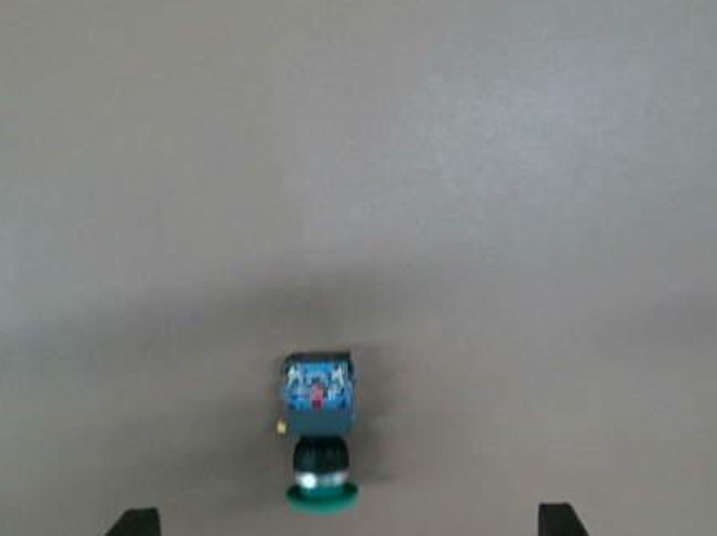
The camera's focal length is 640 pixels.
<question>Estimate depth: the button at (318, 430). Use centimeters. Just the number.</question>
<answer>30.7</answer>
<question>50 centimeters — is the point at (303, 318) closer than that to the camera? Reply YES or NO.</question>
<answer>YES</answer>
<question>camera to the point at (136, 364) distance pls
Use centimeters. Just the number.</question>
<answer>34.3</answer>
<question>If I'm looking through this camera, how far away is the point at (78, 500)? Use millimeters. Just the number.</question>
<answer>351</answer>
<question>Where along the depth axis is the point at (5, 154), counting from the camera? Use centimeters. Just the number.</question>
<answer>33.8</answer>
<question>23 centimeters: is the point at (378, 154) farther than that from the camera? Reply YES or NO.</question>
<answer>YES</answer>
